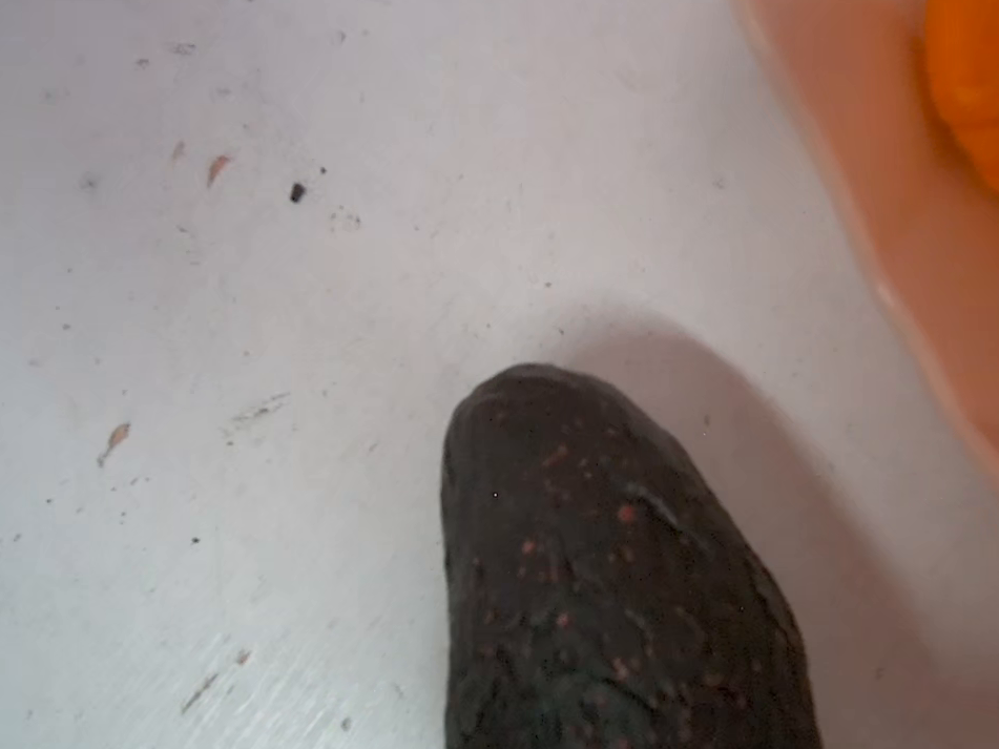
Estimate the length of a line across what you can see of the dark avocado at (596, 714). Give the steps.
True size ≈ 4.8 cm
Edge pixels: (446, 717), (813, 710)
Size in the image = √((813 − 446)² + (717 − 710)²) = 367 px
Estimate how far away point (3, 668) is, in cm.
15.6
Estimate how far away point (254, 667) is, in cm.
14.4
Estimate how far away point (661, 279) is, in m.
0.141
